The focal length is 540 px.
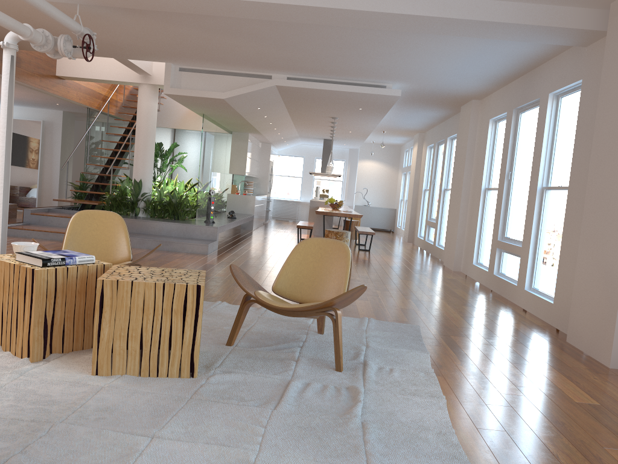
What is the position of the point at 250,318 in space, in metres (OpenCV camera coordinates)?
(-0.47, 0.69, 4.30)

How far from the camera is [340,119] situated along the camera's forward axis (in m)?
10.6

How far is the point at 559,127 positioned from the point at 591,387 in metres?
3.20

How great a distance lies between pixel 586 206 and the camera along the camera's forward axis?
442 cm

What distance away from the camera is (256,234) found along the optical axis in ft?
38.3

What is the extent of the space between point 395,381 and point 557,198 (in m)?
3.30

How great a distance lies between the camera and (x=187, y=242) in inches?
308

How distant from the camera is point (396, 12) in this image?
4.52 m

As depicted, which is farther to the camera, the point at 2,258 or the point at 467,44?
the point at 467,44

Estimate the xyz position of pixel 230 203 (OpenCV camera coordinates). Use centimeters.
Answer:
(-187, -68, 1269)

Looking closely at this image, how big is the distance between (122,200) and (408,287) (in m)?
5.13

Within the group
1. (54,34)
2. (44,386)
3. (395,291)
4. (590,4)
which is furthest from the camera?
(54,34)

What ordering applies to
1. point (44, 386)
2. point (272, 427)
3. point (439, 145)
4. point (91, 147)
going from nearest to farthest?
point (272, 427)
point (44, 386)
point (91, 147)
point (439, 145)

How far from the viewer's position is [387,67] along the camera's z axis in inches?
268

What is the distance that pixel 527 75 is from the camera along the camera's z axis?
21.0ft

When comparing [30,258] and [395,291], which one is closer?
[30,258]

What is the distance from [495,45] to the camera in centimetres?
544

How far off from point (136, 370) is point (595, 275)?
136 inches

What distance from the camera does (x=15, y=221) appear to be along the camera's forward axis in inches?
390

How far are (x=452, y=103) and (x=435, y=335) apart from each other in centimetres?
553

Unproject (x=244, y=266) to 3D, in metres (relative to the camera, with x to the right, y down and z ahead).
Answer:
(-0.85, 0.45, 7.08)

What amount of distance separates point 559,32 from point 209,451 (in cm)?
443

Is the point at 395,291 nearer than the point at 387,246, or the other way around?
the point at 395,291
